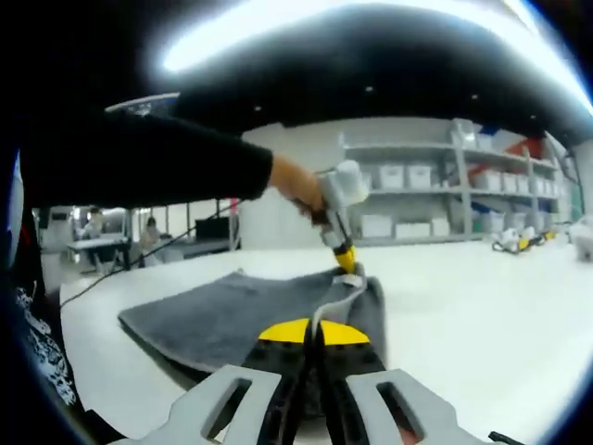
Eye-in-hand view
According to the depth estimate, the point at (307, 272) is 1.9 feet from the camera.
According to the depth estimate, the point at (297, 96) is 7.6 feet from the camera.
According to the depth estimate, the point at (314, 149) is 9.3 feet from the camera.
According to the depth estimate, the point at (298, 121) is 9.3 feet from the camera.
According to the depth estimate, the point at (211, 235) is 12.1 feet from the camera.
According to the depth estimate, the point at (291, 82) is 6.7 feet from the camera.
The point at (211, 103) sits 7.4 feet from the camera.
